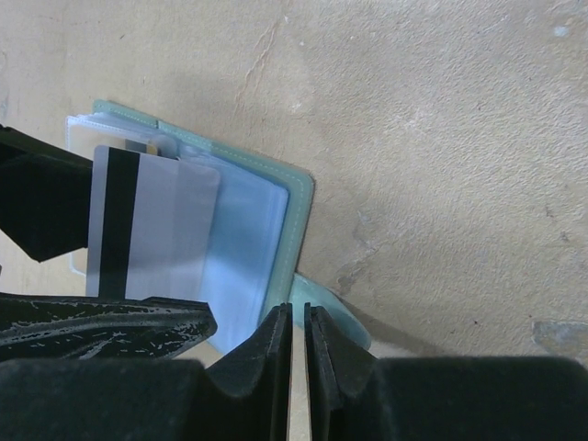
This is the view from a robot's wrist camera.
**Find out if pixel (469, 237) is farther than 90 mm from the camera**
yes

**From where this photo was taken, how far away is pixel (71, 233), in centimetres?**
18.9

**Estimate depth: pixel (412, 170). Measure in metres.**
0.131

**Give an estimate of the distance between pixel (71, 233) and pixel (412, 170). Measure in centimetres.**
15.7

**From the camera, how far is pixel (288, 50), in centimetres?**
15.3

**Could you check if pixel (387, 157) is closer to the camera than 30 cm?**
yes

